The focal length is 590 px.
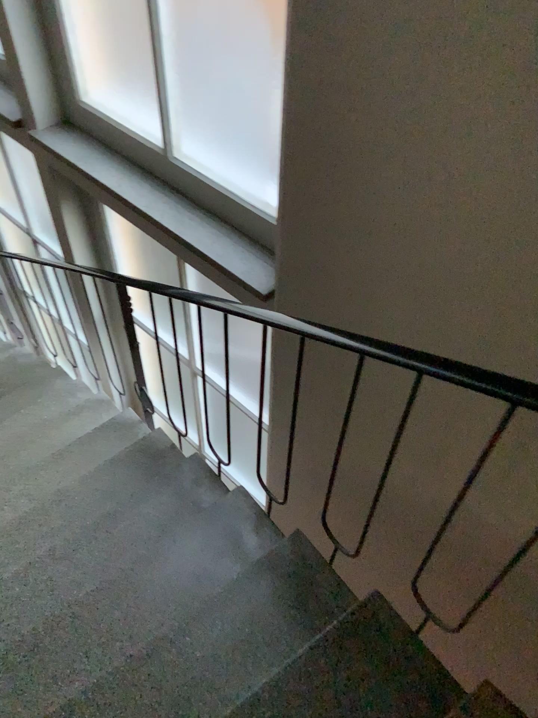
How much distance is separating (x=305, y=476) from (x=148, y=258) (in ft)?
5.43

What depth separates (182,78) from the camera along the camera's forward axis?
7.02 feet

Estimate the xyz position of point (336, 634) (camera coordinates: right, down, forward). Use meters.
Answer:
(0.17, 0.72, 1.51)

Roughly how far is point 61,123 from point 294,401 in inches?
72.8

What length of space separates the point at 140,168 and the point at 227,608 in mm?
1836

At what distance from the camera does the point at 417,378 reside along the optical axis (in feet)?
5.37

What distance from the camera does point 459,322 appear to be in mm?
1430

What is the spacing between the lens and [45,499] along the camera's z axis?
2.54m

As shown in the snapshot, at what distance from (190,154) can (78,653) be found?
1.76 metres

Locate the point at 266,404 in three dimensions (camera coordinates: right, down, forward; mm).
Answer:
(-7, 225, 2555)

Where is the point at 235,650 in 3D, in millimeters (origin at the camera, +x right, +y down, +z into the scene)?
(-87, 799, 1588)

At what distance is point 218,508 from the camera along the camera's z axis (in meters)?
2.13

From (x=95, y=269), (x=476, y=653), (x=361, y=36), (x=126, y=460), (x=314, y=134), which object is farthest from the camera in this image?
(x=95, y=269)

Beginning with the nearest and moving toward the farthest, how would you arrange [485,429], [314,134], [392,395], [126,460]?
[314,134] → [485,429] → [392,395] → [126,460]

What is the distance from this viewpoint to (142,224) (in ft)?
8.26

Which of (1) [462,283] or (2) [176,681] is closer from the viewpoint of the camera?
(1) [462,283]

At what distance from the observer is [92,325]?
2877 mm

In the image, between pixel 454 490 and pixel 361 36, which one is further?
pixel 454 490

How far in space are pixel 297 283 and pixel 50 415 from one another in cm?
211

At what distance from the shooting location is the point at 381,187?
1382 mm

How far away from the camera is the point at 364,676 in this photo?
4.64ft

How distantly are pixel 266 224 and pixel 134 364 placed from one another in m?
1.12

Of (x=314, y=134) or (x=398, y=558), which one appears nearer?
(x=314, y=134)
